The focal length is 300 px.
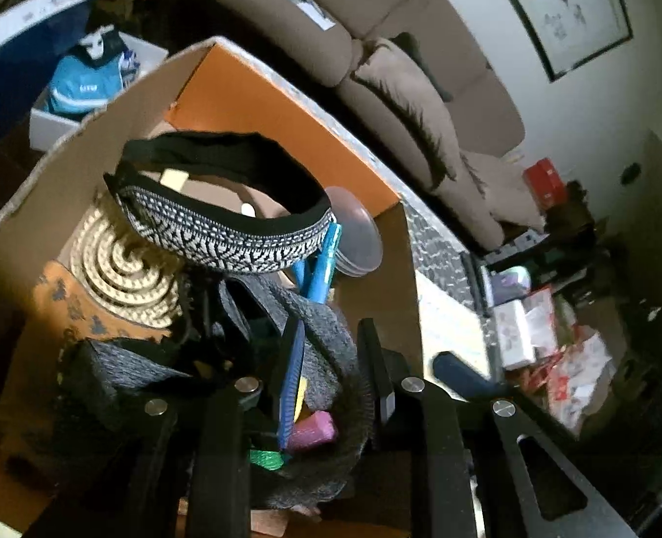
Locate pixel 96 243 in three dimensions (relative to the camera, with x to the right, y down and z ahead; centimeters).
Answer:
(-14.3, -1.3, 14.4)

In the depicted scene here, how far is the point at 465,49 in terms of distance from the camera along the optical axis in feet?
3.774

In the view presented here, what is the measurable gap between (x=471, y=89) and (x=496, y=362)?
56.48 inches

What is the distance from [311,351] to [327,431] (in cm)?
5.1

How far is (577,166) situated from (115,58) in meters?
3.030

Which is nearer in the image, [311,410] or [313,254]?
[311,410]

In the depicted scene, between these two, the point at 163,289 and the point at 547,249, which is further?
the point at 547,249

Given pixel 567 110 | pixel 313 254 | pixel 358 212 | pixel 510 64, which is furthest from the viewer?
pixel 567 110

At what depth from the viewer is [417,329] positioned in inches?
8.90

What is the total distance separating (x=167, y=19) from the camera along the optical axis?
620 mm

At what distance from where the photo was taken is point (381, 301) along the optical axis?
0.263 m

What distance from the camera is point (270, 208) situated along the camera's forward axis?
279 millimetres

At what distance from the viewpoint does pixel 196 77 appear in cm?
19.3

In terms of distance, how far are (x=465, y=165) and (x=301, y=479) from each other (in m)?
1.707

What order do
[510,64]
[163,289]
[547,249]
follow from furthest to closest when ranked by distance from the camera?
[547,249]
[510,64]
[163,289]

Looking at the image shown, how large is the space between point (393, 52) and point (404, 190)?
62.5 centimetres

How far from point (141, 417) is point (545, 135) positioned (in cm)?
252.2

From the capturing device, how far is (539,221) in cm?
144.9

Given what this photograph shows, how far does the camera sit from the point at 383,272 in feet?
0.906

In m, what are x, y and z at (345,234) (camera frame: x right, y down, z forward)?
(0.012, -0.029, 0.254)

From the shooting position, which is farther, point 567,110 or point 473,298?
point 567,110

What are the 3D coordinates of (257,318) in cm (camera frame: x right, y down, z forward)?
(-4.2, 2.9, 16.8)

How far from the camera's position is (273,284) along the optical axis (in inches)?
6.99
